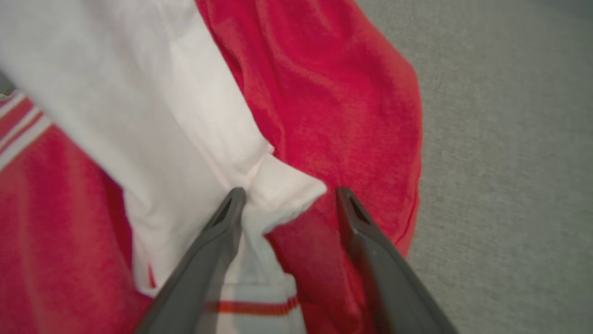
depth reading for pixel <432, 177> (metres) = 0.11
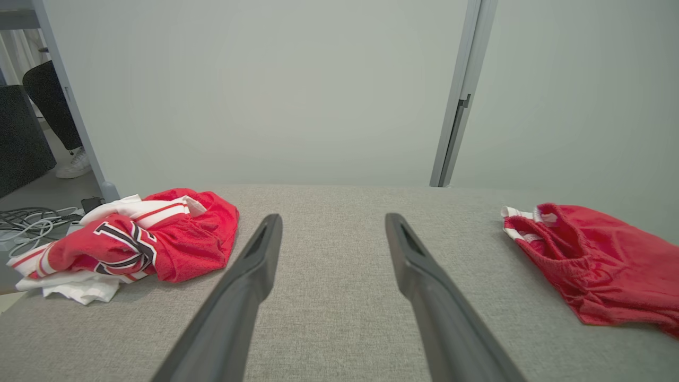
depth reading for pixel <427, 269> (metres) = 0.07
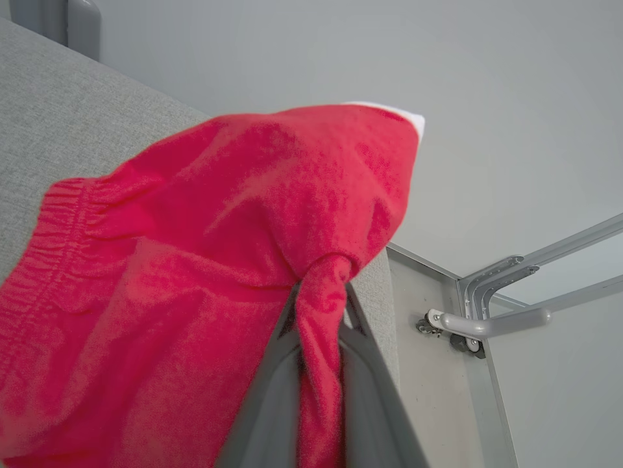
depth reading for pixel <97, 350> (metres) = 0.12
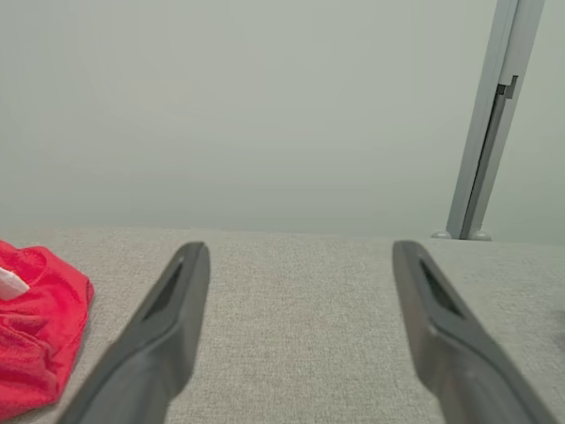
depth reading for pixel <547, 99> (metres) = 0.68
